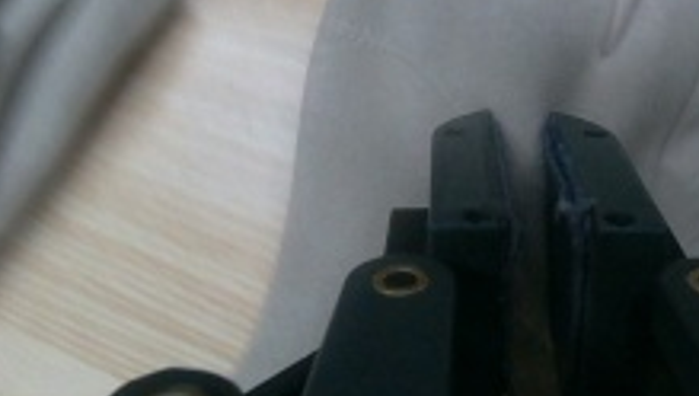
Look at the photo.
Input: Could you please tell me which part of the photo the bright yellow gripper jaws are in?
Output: The gripper jaws are dark, nearly black, rather than bright yellow, and they are in the lower right part of the photo.
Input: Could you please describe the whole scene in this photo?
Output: A dark gripper with two jaws reaches in from the bottom right over a piece of plain, pale greyish fabric. The fabric lies on a light surface with a wood-like grain, and more greyish material is visible at the upper left. The picture is rather blurry.
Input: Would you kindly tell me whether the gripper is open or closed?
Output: The gripper is open, with a narrow gap between its jaws.
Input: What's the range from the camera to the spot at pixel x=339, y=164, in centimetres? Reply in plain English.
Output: The depth of the spot at pixel x=339, y=164 is 10.4 centimeters.
